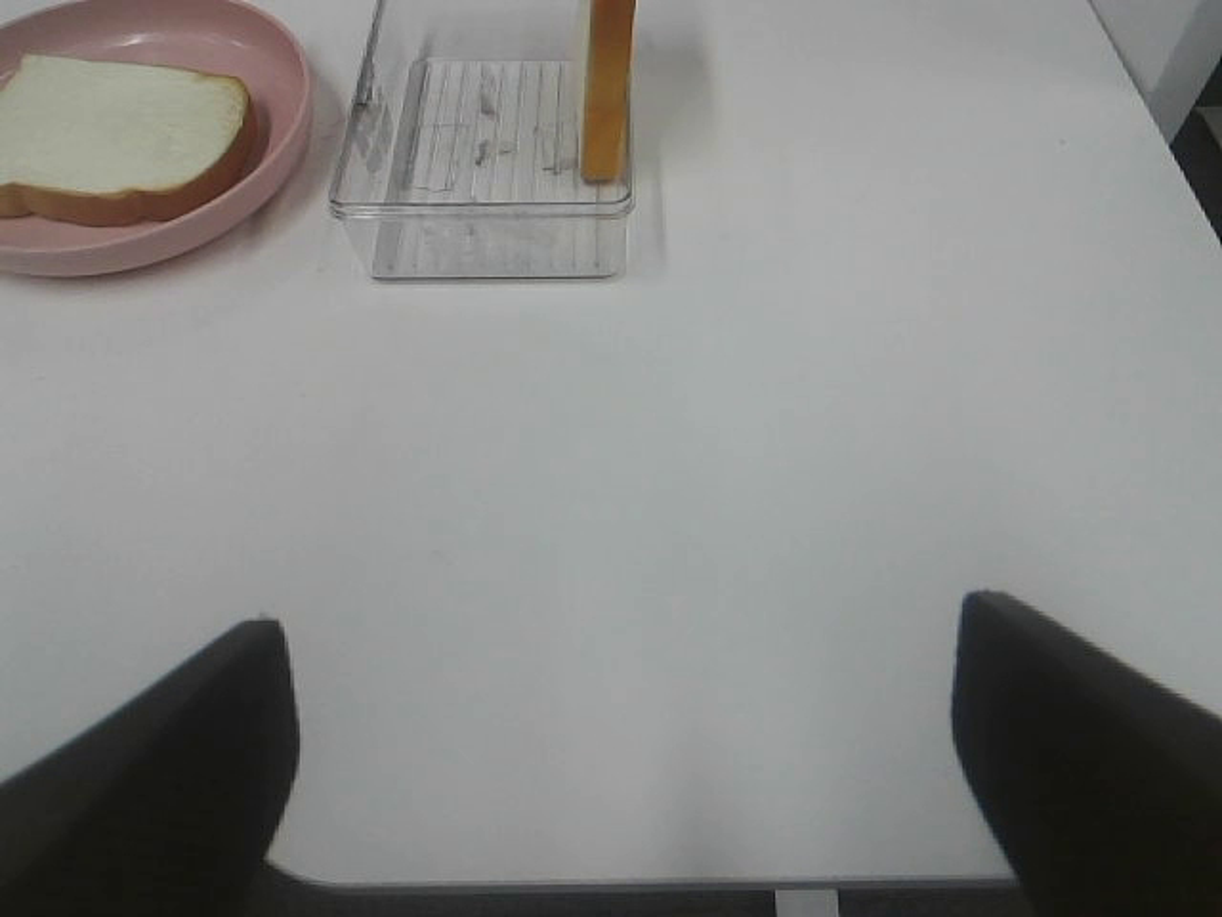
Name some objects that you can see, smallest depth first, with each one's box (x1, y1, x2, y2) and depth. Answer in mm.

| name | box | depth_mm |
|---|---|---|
| orange rectangular object | [580, 0, 636, 181] | 438 |
| bread slice | [0, 53, 256, 225] | 474 |
| clear plastic container | [330, 0, 632, 279] | 502 |
| pink plate | [0, 0, 311, 277] | 545 |

